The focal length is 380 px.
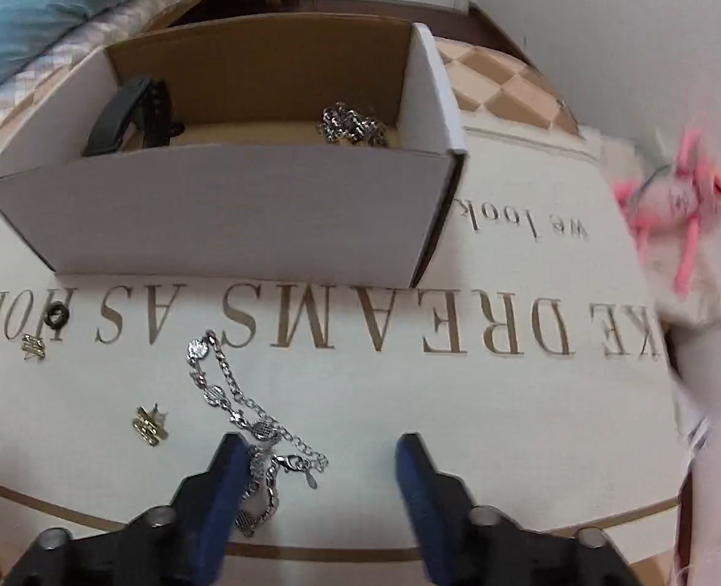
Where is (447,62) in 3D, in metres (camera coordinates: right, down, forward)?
(0.080, -0.204, 0.282)

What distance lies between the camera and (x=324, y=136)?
0.202 m

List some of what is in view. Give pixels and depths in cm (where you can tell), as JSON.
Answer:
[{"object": "silver chain bracelet", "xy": [251, 414]}, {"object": "cardboard box", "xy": [231, 218], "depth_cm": 12.0}, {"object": "printed cloth", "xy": [478, 421], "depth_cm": 13.1}]

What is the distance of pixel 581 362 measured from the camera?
14.8cm

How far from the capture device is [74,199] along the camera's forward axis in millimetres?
104

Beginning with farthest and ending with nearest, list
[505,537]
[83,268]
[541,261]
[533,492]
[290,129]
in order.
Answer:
1. [290,129]
2. [541,261]
3. [83,268]
4. [533,492]
5. [505,537]

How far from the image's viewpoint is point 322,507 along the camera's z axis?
0.110 meters

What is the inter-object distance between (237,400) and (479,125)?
0.223 metres

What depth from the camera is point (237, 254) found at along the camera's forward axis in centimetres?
13.8

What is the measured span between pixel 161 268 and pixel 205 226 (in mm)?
39

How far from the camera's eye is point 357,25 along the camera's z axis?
159 mm

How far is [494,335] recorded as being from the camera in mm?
150

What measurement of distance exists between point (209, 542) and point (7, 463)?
12.6 centimetres

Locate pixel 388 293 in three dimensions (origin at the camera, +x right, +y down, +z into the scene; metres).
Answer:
(0.011, 0.000, 0.154)

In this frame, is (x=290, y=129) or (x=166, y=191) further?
(x=290, y=129)

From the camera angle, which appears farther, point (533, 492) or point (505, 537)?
point (533, 492)

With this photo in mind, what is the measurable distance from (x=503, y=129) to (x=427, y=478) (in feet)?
0.758

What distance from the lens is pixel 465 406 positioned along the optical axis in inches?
5.24
